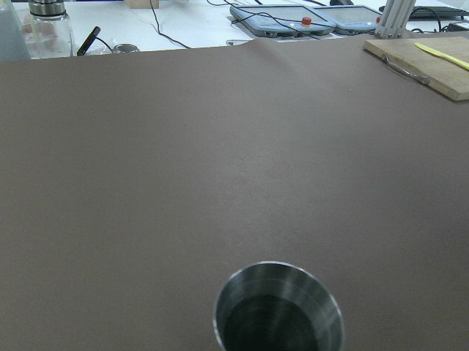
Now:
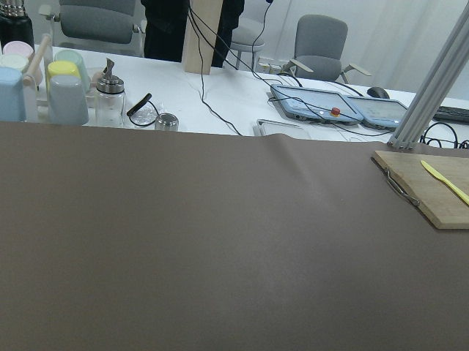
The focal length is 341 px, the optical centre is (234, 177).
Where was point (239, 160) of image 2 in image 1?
[224, 69]
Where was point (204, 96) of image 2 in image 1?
[160, 28]
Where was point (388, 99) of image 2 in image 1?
[353, 5]
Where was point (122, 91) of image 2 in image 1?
[64, 12]
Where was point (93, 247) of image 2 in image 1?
[77, 180]
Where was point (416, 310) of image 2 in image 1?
[468, 177]
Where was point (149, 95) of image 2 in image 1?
[97, 29]
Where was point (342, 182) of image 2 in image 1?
[343, 74]
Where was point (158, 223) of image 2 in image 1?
[151, 142]
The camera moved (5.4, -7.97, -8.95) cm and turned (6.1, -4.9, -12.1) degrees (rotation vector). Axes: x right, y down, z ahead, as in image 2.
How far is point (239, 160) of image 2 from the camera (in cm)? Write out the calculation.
In image 1: (224, 69)
Lens distortion: small
Without the rotation = (224, 69) rotated by (-6.1, 4.9, 12.1) degrees = (271, 111)
Parallax in y = 111 - 160 = -49 px
Pixels from centre = 111 - 177 = -66 px
Depth = (focal length × move down - pixels from centre × move ahead) / parallax = (341 × (-7.97) - (-66) × (-8.95)) / (-49) = (-2717.77 - 590.7) / (-49) = -3308.47 / (-49) = 67.5 cm
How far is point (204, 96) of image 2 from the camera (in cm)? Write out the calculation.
In image 1: (160, 28)
Lens distortion: small
Without the rotation = (160, 28) rotated by (-6.1, 4.9, 12.1) degrees = (220, 62)
Parallax in y = 62 - 96 = -34 px
Pixels from centre = 62 - 177 = -115 px
Depth = (focal length × move down - pixels from centre × move ahead) / parallax = (341 × (-7.97) - (-115) × (-8.95)) / (-34) = (-2717.77 - 1029.25) / (-34) = -3747.02 / (-34) = 110.2 cm
